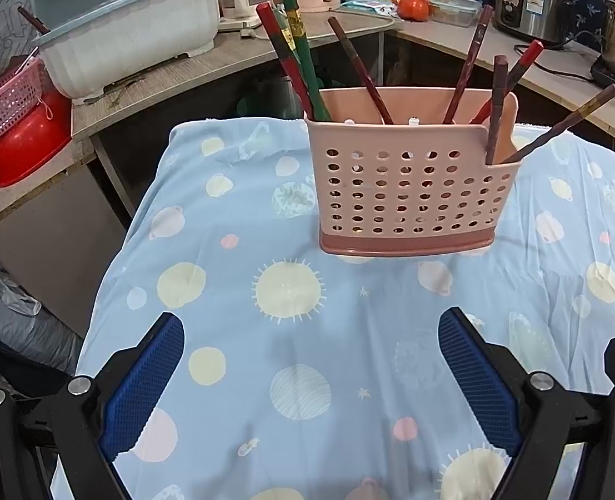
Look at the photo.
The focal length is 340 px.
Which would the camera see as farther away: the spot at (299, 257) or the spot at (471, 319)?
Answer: The spot at (299, 257)
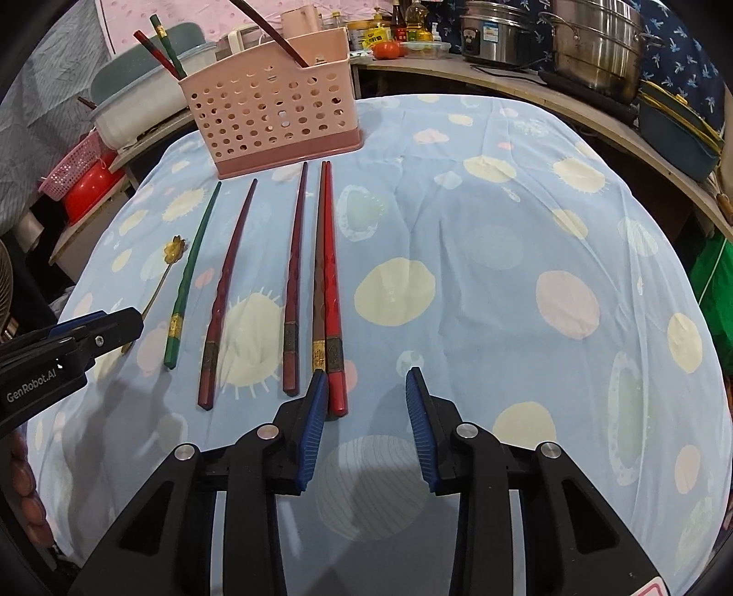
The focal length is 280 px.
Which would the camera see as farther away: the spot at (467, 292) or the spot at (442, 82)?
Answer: The spot at (442, 82)
